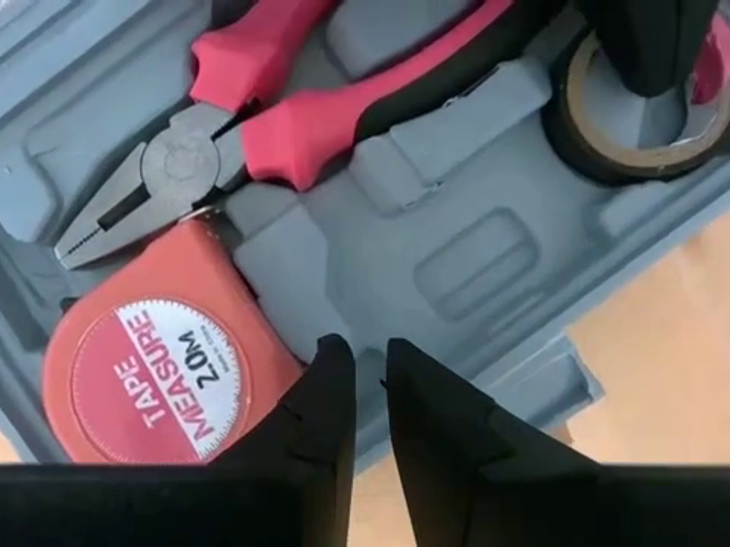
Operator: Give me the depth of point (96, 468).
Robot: It's roughly 1.3 inches from the lens.
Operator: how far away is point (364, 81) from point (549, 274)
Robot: About 2.8 inches, straight-line.
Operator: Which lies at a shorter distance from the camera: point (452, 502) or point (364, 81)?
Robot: Point (452, 502) is nearer the lens.
